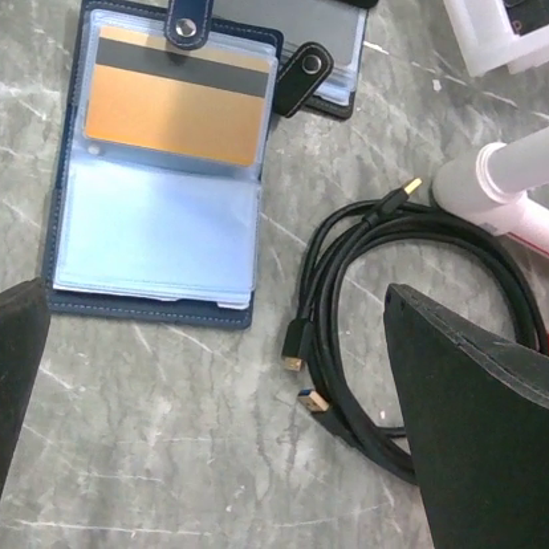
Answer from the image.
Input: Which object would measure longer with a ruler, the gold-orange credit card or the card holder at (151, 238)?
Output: card holder
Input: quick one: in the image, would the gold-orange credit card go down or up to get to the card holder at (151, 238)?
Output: down
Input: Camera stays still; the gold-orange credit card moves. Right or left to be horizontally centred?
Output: right
